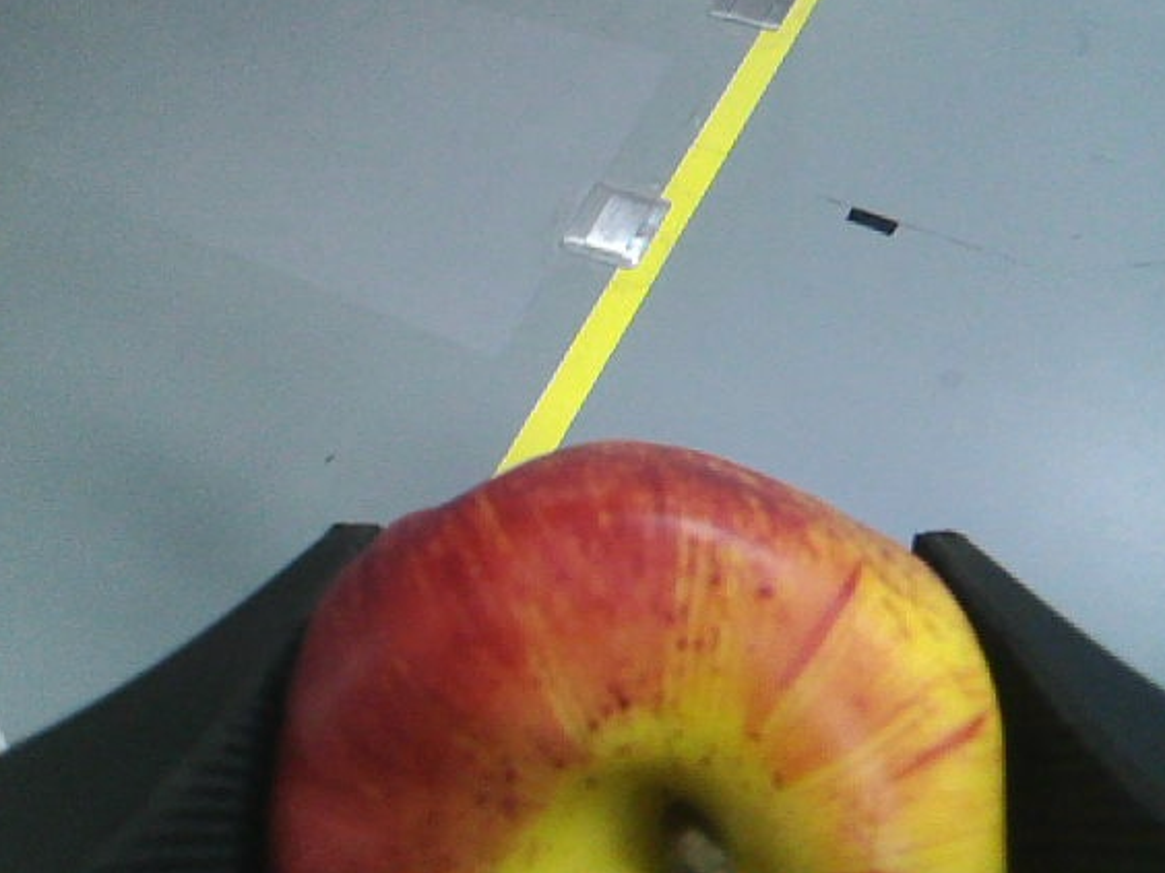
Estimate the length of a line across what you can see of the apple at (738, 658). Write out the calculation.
True size ≈ 6.3 cm
Edge pixels: (298, 658), (982, 658)
Size in the image = 982 − 298 = 684 px
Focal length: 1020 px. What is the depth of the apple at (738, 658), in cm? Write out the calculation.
Distance = focal length × true size / size in the image = 1020 × 6.3 / 684 = 9.4 cm
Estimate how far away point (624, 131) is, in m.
1.481
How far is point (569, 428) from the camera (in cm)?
125.4
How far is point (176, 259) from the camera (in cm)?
151.9
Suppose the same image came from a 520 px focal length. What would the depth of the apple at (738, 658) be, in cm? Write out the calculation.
Distance = focal length × true size / size in the image = 520 × 6.3 / 684 = 4.8 cm
